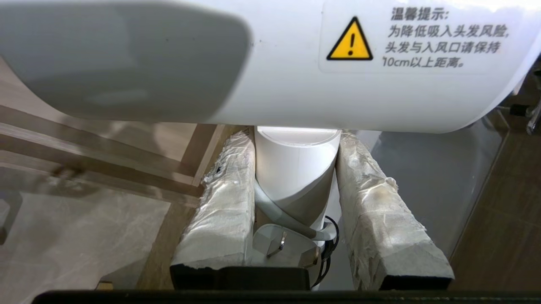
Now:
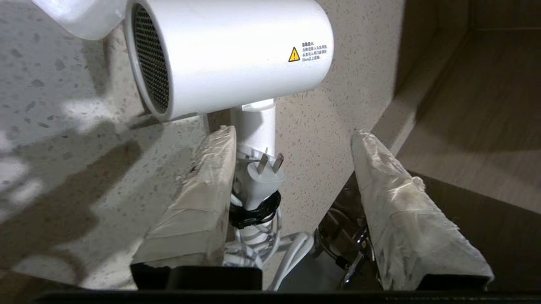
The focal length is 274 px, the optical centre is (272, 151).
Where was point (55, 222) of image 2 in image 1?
out of view
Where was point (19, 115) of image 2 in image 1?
out of view
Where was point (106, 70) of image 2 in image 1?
out of view
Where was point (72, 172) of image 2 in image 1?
out of view
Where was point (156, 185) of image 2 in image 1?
out of view
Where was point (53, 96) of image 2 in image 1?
out of view
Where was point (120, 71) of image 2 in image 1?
out of view
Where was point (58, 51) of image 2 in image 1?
out of view
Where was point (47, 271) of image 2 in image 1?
out of view
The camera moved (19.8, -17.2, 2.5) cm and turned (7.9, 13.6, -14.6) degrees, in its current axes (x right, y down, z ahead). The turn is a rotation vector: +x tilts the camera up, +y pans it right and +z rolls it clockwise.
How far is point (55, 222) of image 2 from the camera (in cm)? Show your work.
Match in image 1: out of view, so can't triangulate
Depth by eye ≈ 16.0 cm
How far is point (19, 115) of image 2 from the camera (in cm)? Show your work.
Match in image 1: out of view, so can't triangulate
Depth by eye ≈ 13.8 cm
